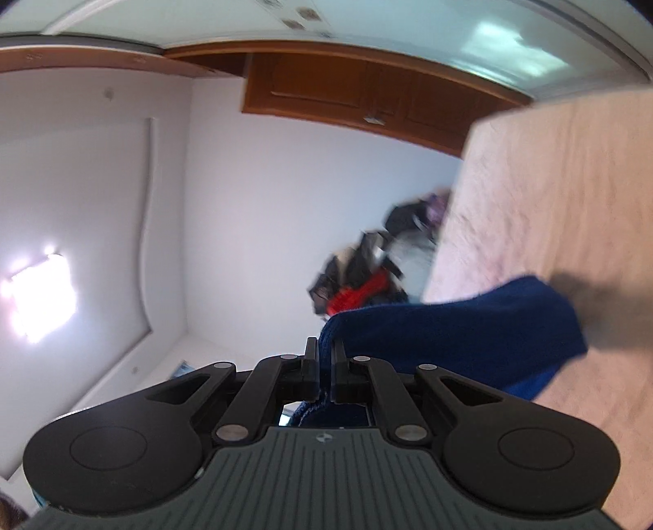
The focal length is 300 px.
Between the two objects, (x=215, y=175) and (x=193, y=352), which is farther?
(x=193, y=352)

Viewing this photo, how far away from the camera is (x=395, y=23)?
0.676 meters

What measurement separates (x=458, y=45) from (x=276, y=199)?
1.983m

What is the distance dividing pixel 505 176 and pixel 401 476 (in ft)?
1.379

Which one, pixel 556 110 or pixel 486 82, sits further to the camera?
pixel 486 82

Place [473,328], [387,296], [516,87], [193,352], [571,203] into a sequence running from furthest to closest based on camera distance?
[193,352] > [387,296] > [516,87] > [571,203] > [473,328]

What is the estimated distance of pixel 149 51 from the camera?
1066 mm

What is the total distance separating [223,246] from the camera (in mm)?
2832

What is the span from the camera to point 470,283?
0.426 metres

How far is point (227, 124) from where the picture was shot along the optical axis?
2325mm

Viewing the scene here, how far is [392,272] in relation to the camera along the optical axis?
206.4 cm

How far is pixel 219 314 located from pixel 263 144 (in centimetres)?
187.3

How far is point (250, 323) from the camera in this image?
314.3cm

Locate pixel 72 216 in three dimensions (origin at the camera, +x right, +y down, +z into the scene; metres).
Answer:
(-1.812, -0.415, 1.605)

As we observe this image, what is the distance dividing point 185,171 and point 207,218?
1.739 ft

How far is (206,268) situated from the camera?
3.002 meters

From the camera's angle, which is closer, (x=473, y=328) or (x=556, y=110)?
(x=473, y=328)

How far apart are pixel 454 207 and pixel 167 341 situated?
3.368 metres

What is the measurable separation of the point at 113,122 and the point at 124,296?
1.539 metres

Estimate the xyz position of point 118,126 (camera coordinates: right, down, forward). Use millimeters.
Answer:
(-1555, -1110, 1710)

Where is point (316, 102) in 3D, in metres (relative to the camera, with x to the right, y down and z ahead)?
(-0.062, -1.306, 2.055)

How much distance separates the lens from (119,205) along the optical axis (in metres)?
2.031

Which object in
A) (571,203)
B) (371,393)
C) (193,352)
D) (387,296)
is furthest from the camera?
(193,352)
